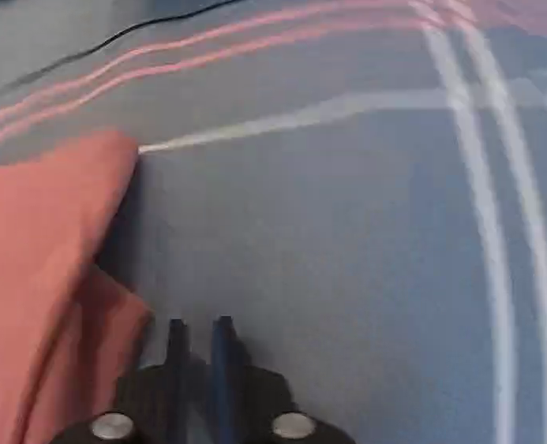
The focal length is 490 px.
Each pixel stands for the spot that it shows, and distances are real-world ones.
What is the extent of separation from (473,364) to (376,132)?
7.3cm

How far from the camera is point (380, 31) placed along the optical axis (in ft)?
0.54

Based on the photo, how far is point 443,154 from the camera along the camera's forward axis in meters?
0.14

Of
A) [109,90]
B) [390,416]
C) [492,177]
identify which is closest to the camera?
[390,416]

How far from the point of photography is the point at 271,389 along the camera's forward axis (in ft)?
0.31

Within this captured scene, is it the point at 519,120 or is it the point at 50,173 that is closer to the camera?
the point at 519,120

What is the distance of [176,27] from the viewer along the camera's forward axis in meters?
0.20

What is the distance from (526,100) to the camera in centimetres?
13.9

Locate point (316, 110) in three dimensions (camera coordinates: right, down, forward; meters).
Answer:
(0.014, -0.036, 0.154)

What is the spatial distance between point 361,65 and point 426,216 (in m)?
0.06

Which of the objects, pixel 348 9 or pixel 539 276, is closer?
pixel 539 276

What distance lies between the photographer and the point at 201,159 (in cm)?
15.8

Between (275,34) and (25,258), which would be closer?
(25,258)

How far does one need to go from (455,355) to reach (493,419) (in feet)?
0.06

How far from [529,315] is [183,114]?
13.1 cm

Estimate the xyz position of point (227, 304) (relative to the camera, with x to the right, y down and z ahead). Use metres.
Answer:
(-0.012, 0.023, 0.132)

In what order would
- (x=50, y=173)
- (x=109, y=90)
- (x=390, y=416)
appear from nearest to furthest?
(x=390, y=416) < (x=50, y=173) < (x=109, y=90)

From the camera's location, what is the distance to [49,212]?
15.3 centimetres

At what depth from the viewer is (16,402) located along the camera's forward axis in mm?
118

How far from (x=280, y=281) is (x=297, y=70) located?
0.250ft

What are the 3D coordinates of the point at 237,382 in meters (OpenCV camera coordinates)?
(-0.007, 0.033, 0.095)

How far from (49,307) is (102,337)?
0.02m

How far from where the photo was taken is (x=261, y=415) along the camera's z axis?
8.6 cm
